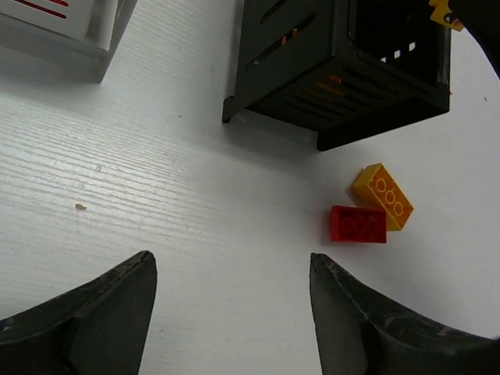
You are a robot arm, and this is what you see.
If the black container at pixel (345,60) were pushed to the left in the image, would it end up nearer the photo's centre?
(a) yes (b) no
(a)

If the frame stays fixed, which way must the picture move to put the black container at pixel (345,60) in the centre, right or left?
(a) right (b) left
(b)

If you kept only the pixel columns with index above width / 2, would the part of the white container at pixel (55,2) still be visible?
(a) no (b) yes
(a)

